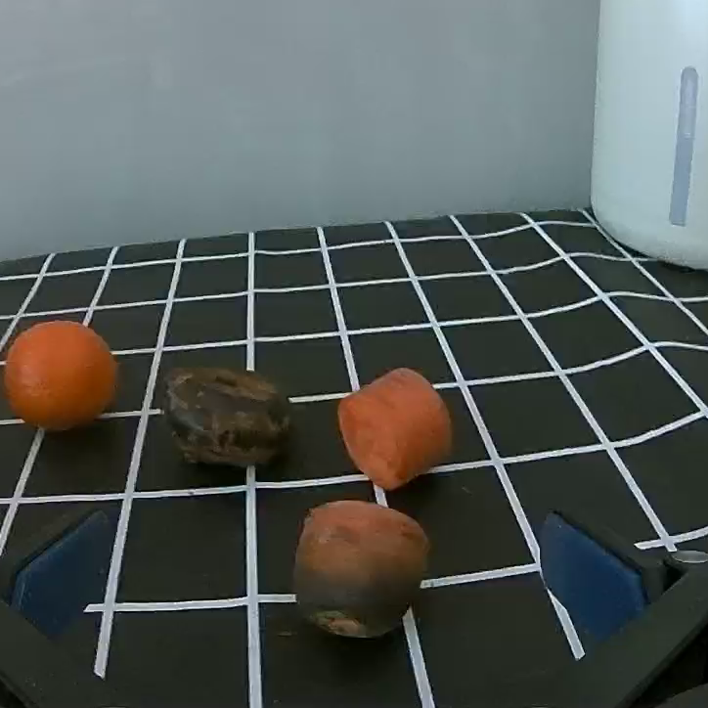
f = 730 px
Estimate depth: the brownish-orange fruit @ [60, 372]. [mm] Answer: Approx. 234 mm
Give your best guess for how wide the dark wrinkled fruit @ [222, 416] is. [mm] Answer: Approx. 38 mm
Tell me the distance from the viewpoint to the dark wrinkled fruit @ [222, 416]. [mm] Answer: Approx. 213 mm
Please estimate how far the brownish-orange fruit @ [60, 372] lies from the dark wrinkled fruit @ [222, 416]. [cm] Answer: Approx. 6.4 cm
